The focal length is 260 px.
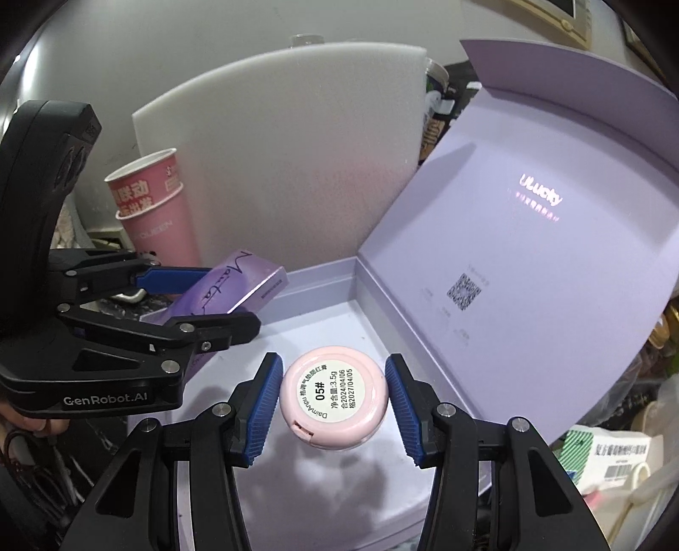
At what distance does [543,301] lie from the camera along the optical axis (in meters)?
0.11

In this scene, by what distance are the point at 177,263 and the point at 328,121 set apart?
219 mm

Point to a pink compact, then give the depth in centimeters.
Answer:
(333, 403), 10.0 centimeters

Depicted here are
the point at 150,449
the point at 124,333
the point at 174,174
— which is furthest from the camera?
the point at 174,174

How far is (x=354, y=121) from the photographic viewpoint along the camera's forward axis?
179mm

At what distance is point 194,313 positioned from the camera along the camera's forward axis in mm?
138

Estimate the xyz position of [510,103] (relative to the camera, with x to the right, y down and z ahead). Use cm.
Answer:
(15.0, -15.9, 14.2)

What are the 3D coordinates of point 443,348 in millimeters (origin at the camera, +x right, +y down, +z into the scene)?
(72, 39, 159)

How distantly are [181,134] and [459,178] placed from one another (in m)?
0.27

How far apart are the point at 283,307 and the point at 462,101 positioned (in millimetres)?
298

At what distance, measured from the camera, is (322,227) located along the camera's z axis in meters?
0.25

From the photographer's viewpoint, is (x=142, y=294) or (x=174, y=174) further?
(x=142, y=294)

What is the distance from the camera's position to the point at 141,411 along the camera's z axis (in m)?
0.07

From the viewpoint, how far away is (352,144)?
0.19 metres

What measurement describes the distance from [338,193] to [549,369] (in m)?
0.21

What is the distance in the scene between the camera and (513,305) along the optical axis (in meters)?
0.13

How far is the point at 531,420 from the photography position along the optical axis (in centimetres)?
10.0

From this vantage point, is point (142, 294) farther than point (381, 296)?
Yes
